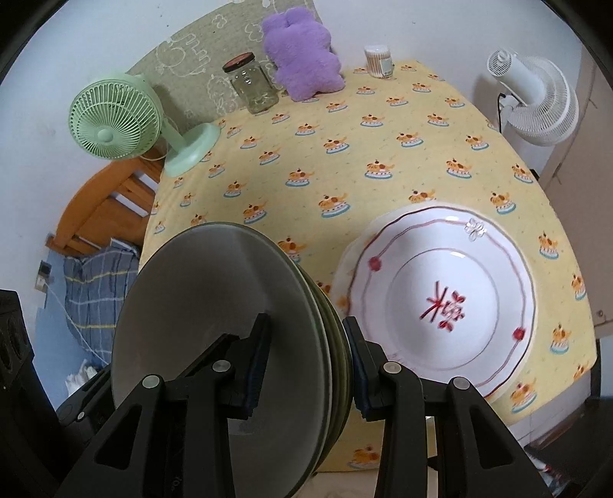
Question: At what distance from the camera does the spot at <432, 264> appear?
Answer: It's about 8.0 in away.

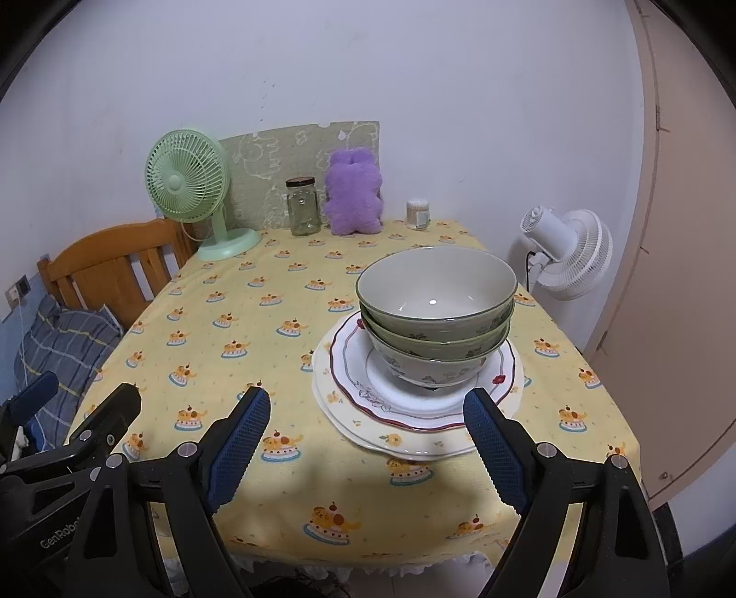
Question: At what distance from the camera does the spot at <285, 454> appear?
Answer: It's about 8.9 in away.

